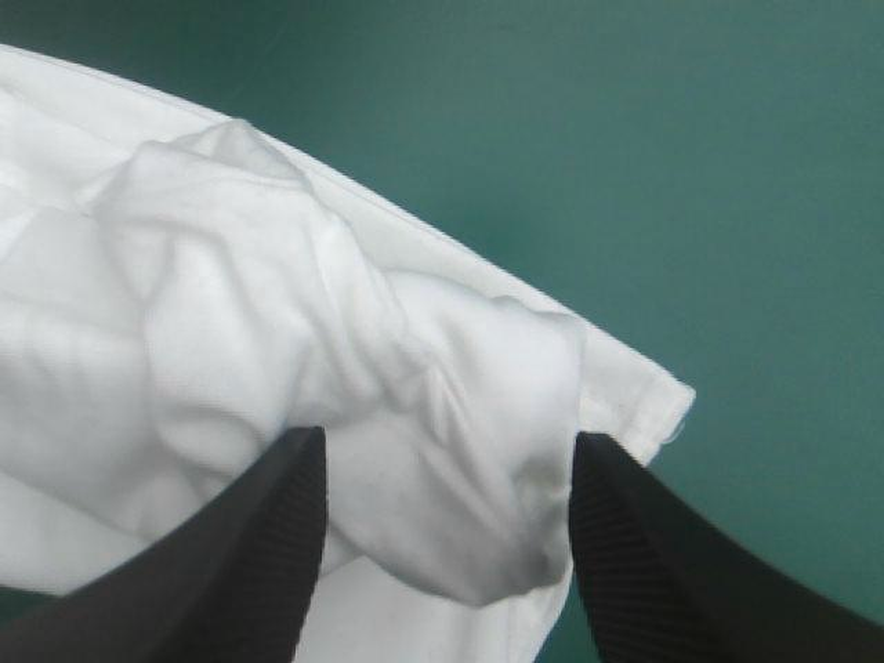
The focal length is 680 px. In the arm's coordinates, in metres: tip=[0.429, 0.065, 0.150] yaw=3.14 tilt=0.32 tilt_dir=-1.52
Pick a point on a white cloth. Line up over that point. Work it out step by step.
White cloth: pixel (210, 293)
Spot straight below the gripper: (448, 478)
Gap right in the picture: about -0.039 m
Gap up in the picture: about 0.033 m
Picture right, in the arm's axes = (cos(yaw), sin(yaw)) = (cos(3.14), sin(3.14)) = (-1.000, 0.002)
Picture up, in the arm's axes = (-sin(yaw), cos(yaw)) = (-0.002, -1.000)
Move = gap right * picture right + gap up * picture up = -0.039 * (-1.000, 0.002) + 0.033 * (-0.002, -1.000) = (0.039, -0.033) m
New position = tip + move = (0.429, 0.065) + (0.039, -0.033) = (0.468, 0.032) m
Distance to move = sqrt(0.039^2 + (-0.033)^2) = 0.051 m
Already lined up (within 0.02 m)? 0.051 >= 0.02, so no
